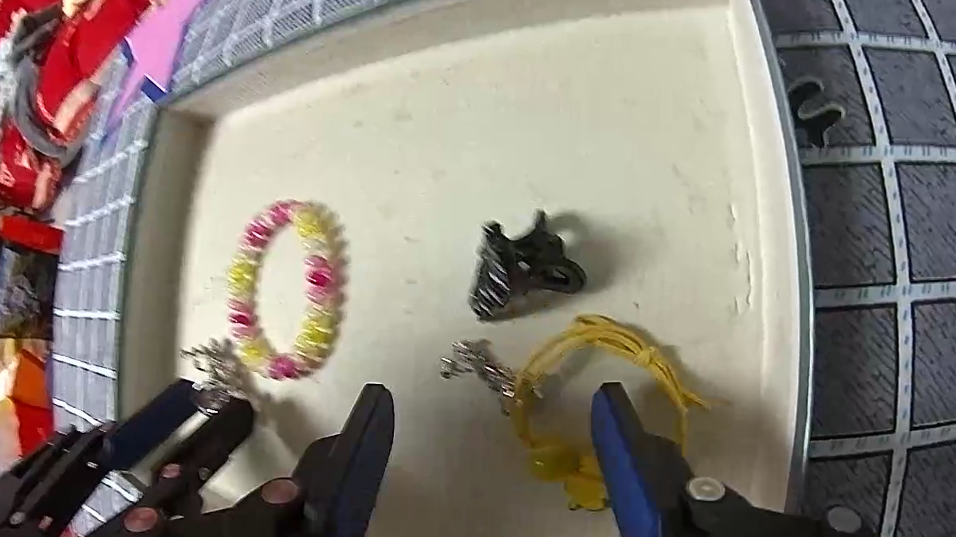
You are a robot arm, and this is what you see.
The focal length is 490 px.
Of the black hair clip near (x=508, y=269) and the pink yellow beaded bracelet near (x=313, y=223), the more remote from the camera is the pink yellow beaded bracelet.
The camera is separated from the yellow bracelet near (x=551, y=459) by 132 millimeters.
